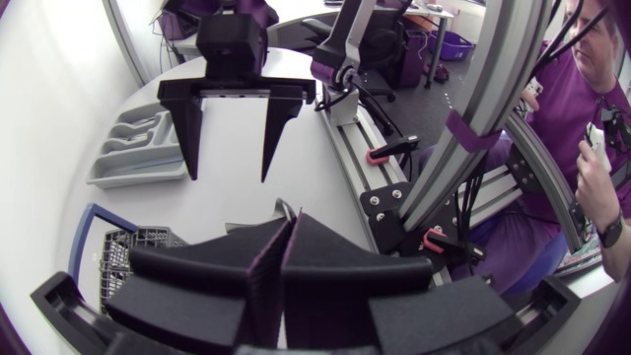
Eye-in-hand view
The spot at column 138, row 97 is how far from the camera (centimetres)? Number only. 70.4
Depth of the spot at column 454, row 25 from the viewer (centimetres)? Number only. 215.2
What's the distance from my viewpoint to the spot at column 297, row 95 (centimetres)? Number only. 19.7
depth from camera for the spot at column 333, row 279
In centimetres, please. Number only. 3.6
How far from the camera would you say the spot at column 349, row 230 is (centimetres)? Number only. 34.9
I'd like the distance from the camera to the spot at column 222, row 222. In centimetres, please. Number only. 37.1
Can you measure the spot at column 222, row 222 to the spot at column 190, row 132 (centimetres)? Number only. 23.3
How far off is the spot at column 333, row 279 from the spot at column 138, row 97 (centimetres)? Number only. 100.5
